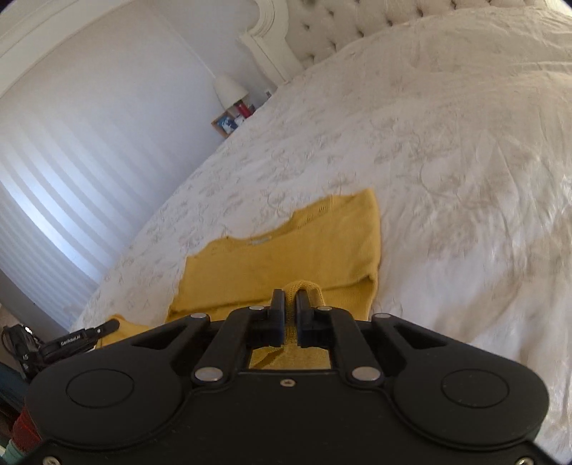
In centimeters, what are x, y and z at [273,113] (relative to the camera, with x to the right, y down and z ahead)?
(-7.4, -52.5, 105.9)

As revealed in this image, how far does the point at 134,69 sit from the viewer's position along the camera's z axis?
4.379ft

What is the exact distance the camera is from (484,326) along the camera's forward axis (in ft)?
0.56

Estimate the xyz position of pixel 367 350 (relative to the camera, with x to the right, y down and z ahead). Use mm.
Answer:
(21, 32, 68)

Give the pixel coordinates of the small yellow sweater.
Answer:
(286, 250)

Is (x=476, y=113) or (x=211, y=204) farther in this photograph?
(x=211, y=204)

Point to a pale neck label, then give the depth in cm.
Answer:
[261,240], 47.5 cm

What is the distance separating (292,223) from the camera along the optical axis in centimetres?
44.5

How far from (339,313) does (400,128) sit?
1.554 feet

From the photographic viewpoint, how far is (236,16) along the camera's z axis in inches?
45.94

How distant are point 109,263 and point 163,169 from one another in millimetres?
708

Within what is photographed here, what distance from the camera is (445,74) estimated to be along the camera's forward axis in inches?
19.11

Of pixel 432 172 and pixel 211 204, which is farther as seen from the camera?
pixel 211 204

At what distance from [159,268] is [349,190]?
55.3 centimetres

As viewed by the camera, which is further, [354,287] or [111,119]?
[111,119]

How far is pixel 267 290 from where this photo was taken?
36.6 cm

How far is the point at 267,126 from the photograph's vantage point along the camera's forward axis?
1.01 metres

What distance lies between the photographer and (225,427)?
40mm

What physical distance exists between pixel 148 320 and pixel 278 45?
1.44 m
